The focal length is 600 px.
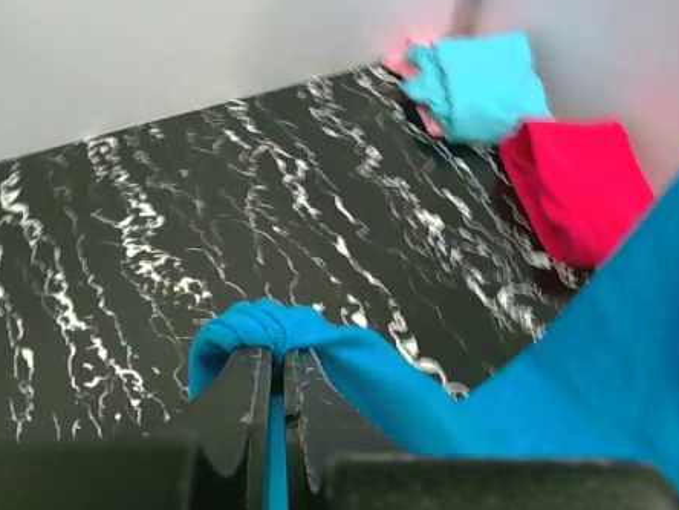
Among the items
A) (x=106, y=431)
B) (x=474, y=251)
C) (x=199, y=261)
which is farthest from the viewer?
(x=474, y=251)

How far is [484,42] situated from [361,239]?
0.413m

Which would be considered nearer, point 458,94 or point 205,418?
point 205,418

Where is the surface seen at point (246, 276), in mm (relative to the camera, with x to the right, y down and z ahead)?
(-107, 25, 679)

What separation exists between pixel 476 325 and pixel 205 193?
0.373 metres

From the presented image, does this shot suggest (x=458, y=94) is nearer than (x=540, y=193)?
No

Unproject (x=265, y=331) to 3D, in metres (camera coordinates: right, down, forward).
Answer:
(-0.017, 0.017, 0.133)

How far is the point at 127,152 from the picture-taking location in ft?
2.665

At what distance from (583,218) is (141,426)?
548mm

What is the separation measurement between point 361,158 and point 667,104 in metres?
0.392

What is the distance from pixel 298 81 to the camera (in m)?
0.967

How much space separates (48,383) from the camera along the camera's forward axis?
55.9cm

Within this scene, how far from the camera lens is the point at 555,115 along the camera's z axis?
949mm

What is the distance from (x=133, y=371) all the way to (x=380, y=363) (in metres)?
0.486

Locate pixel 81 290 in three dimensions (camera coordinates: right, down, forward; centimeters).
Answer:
(-28.7, 3.9, 64.1)

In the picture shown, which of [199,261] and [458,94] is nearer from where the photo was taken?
[199,261]

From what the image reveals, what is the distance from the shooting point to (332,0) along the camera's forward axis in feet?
2.938

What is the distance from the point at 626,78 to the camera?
83.2 cm

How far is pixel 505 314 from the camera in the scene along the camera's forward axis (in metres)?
0.676

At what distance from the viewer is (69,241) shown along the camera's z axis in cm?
69.0

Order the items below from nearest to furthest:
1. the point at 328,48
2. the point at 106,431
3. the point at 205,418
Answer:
the point at 205,418 < the point at 106,431 < the point at 328,48

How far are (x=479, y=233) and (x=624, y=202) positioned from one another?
0.182m

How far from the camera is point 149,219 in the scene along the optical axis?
727mm
